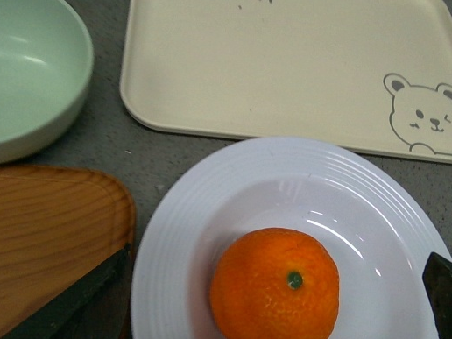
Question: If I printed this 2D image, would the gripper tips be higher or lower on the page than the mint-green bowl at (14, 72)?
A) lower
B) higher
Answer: A

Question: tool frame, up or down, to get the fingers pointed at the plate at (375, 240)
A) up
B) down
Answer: B

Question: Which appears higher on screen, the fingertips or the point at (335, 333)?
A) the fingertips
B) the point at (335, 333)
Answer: A

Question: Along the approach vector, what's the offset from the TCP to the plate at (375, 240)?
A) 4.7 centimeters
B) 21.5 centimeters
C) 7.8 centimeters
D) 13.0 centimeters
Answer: D

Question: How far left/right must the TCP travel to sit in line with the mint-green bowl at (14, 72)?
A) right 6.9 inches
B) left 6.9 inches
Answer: B

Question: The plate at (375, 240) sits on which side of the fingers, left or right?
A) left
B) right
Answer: B

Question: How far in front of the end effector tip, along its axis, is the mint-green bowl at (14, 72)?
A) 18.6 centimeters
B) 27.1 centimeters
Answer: A

